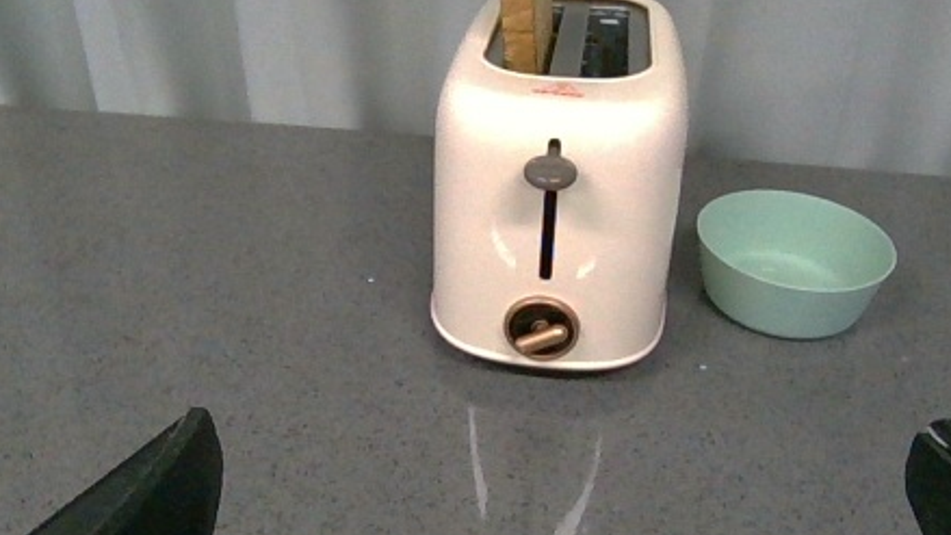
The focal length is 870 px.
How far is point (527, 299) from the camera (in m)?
0.441
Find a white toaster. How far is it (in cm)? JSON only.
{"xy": [559, 163], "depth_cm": 38.9}
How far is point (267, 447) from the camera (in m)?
0.437
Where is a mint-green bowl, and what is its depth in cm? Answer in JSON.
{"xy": [796, 263], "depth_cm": 58.7}
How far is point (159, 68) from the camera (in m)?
0.779
